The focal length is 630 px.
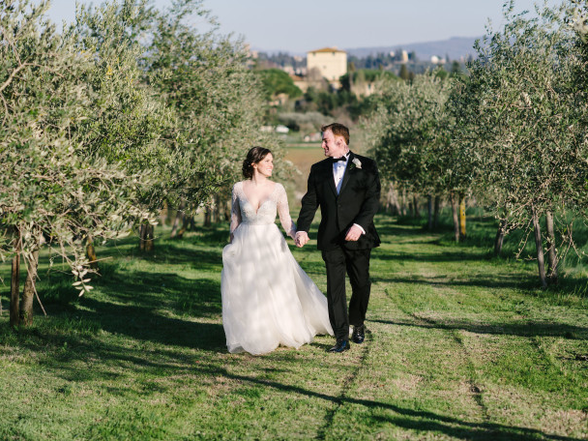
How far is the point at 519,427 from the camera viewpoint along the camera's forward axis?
5935 mm

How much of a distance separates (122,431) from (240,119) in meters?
17.5

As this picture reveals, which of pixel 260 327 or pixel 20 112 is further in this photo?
pixel 260 327

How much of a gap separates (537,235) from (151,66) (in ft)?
39.7

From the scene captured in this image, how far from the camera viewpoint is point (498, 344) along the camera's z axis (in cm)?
939

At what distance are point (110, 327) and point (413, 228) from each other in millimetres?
27551

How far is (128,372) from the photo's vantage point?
26.6ft

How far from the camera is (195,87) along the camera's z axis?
1907 centimetres

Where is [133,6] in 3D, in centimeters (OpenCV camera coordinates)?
(-348, -465, 1353)

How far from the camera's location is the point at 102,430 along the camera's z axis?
6.08 m

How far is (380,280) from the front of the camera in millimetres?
16685

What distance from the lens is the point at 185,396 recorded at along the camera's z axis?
7.10m

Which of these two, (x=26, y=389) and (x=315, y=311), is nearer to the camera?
(x=26, y=389)

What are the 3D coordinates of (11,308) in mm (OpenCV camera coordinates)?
(-4954, 1550, 10861)

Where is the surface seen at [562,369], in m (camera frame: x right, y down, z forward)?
(3.39, 1.89, 7.99)

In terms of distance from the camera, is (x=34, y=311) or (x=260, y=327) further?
(x=34, y=311)

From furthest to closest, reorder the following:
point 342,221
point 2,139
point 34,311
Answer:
1. point 34,311
2. point 342,221
3. point 2,139

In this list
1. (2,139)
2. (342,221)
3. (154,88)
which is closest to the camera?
(2,139)

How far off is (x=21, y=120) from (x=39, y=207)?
0.97 metres

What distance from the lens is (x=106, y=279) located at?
16619 millimetres

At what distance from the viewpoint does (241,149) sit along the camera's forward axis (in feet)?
78.0

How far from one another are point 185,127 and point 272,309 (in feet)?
24.8

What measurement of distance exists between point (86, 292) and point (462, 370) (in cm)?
904
